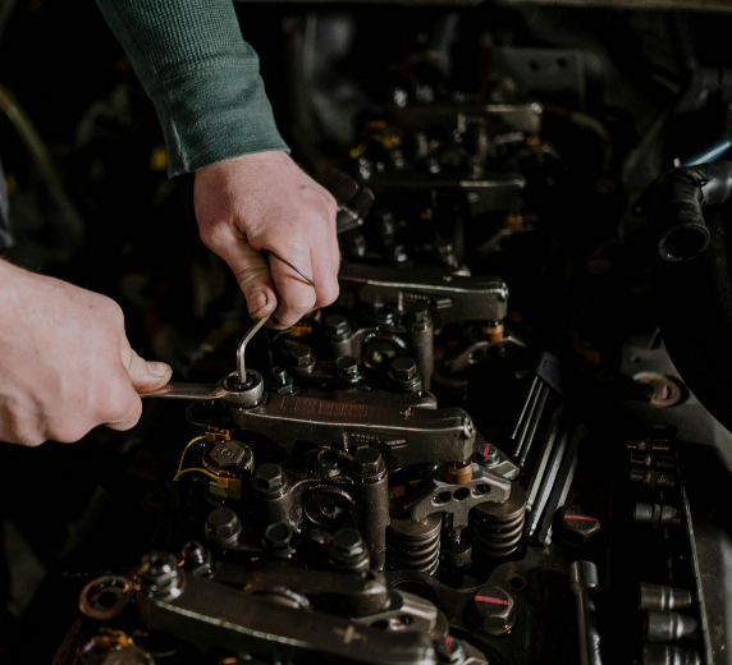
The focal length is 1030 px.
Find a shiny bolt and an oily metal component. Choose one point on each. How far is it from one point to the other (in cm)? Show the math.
Shiny bolt: at (494, 610), depth ~ 70.7 cm
Oily metal component: at (361, 427), depth ~ 71.6 cm
Difference in the image plane ~ 15.4 cm
Depth difference = 71.6 - 70.7 = 0.9 cm
Distance = sqrt(difference in the image plane**2 + depth difference**2) = sqrt(15.4**2 + 0.9**2) = 15.4 cm
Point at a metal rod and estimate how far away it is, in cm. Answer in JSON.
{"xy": [535, 423], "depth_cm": 81.7}
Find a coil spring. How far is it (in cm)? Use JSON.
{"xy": [499, 524], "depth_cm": 74.9}
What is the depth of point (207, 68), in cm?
88.3
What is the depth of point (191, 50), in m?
0.88
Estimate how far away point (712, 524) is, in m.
0.75
